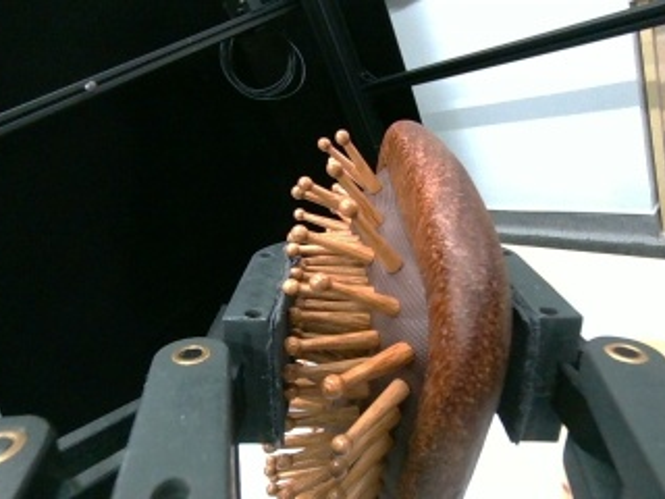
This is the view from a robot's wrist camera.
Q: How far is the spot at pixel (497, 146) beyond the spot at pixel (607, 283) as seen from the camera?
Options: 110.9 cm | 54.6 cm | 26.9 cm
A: 110.9 cm
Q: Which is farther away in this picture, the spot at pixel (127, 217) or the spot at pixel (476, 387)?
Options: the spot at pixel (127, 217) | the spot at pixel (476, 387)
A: the spot at pixel (127, 217)
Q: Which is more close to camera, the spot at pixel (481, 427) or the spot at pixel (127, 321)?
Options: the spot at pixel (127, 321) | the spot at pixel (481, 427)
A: the spot at pixel (481, 427)
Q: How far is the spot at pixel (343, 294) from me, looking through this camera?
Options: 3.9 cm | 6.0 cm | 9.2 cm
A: 9.2 cm
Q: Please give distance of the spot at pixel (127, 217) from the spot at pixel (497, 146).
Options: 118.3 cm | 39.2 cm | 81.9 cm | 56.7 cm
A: 118.3 cm
